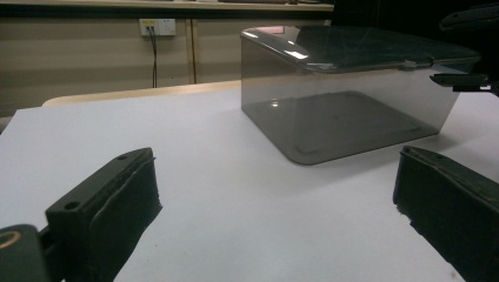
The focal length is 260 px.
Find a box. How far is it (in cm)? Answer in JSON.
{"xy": [341, 96], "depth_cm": 21.9}
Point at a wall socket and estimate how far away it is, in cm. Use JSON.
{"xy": [164, 25], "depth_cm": 127.0}
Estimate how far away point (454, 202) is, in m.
0.069
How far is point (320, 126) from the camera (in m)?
0.228
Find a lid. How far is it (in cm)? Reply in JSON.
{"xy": [330, 49], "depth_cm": 23.0}
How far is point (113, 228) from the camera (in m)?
0.065
